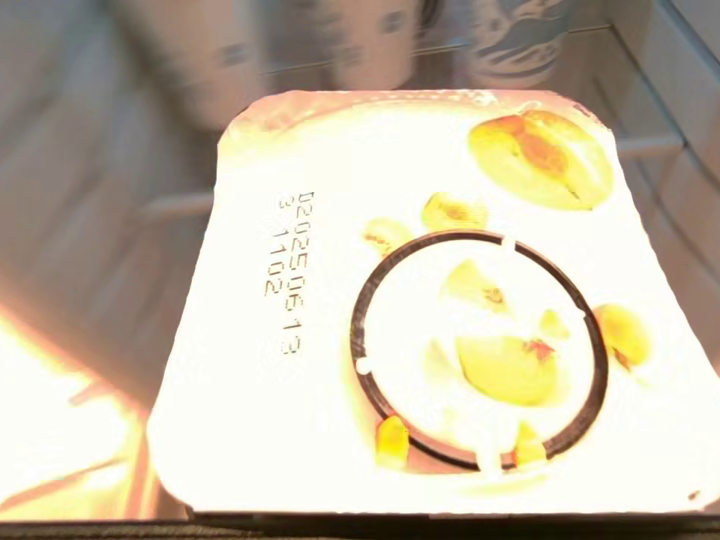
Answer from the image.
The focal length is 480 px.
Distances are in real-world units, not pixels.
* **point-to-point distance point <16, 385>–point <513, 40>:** 0.51 m
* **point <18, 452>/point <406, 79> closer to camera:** point <406, 79>
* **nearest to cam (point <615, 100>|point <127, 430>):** point <615, 100>
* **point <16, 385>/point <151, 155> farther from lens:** point <16, 385>
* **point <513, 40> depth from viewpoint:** 0.27 m
